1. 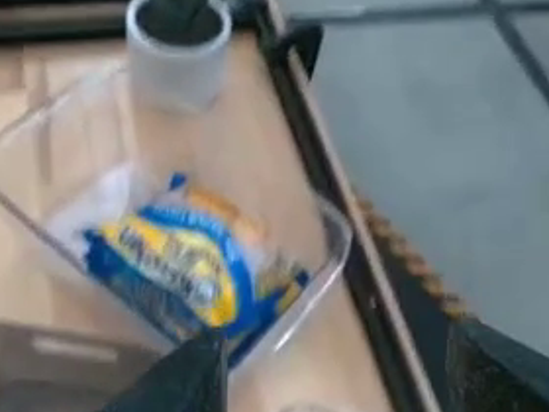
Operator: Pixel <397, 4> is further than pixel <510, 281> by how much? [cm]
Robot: 50
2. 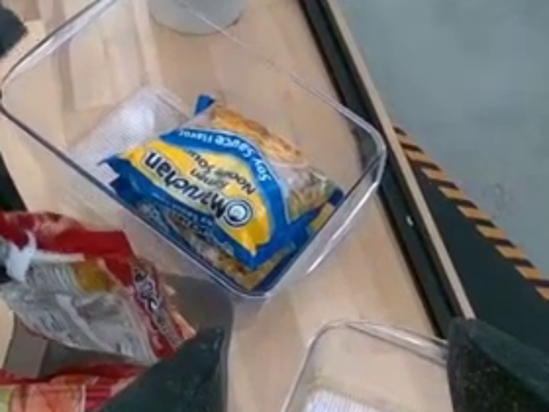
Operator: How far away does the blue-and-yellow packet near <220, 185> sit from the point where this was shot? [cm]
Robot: 43
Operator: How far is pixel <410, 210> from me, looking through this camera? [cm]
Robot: 52
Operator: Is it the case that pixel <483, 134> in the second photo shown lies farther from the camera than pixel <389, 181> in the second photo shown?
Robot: Yes.
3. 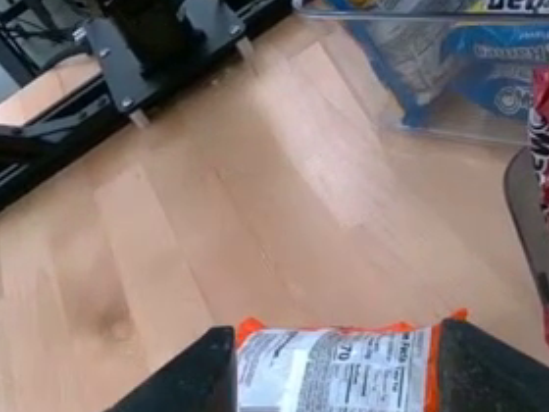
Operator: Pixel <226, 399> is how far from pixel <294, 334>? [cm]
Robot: 23
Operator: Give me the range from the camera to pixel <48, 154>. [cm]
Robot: 55
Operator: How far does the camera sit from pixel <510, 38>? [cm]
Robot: 32
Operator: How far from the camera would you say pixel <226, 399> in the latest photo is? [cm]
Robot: 9
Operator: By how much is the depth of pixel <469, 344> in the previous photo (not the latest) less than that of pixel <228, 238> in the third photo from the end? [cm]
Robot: 37
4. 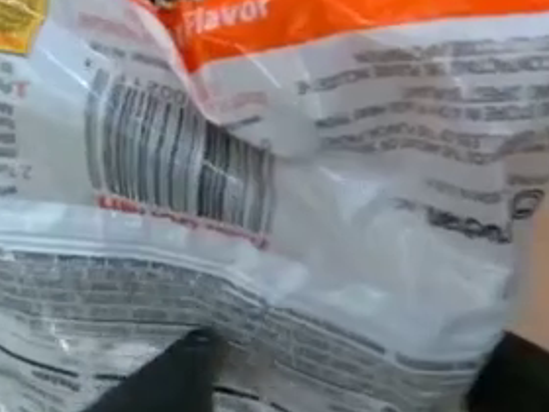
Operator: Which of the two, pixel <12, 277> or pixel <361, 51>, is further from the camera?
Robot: pixel <12, 277>
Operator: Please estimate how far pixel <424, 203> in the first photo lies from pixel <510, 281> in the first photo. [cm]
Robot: 29
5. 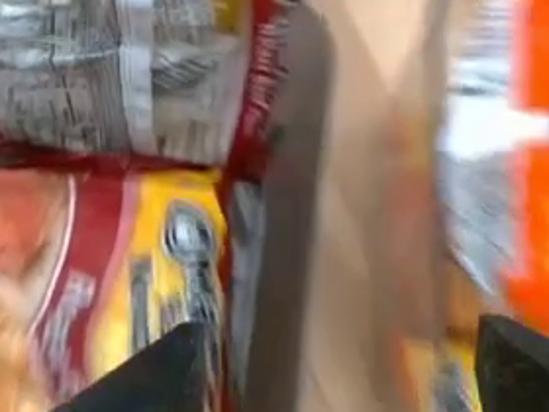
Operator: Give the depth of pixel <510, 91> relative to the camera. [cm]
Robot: 19
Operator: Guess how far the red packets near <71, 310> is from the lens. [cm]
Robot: 19
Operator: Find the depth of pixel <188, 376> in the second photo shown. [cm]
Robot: 8
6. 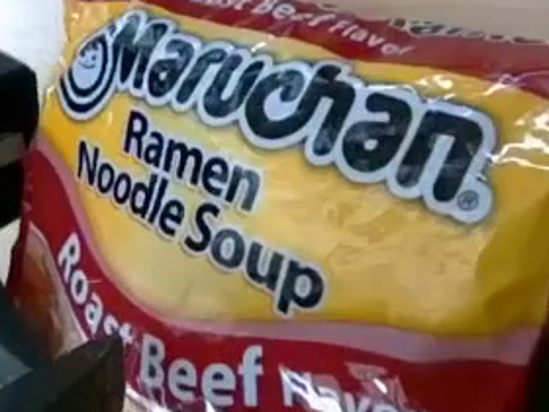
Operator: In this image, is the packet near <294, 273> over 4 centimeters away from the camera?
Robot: Yes.
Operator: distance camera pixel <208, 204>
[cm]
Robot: 11
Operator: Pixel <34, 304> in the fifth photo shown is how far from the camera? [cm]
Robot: 19
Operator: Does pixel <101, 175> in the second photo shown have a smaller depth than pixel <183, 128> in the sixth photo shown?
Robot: No.
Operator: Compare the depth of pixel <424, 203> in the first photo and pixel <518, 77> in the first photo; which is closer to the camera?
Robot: pixel <424, 203> in the first photo
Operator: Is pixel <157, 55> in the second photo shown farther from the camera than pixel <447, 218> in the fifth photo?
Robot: Yes.
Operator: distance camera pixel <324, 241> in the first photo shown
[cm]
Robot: 56
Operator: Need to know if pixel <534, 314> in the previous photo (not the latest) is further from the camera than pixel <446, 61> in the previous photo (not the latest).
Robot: No.
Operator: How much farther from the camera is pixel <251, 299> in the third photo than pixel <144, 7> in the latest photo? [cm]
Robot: 25
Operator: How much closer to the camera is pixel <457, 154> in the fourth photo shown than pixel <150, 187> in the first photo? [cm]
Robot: 49
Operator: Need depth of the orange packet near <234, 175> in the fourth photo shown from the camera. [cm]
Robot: 9
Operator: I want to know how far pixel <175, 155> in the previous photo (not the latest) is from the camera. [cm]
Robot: 25
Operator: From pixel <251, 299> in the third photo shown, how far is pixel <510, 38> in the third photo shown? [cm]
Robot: 20
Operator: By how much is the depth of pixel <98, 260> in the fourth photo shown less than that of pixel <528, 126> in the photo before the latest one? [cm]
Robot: 9
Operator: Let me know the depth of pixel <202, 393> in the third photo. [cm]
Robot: 8
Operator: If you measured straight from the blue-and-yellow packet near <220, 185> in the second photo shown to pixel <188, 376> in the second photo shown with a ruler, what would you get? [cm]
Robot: 35
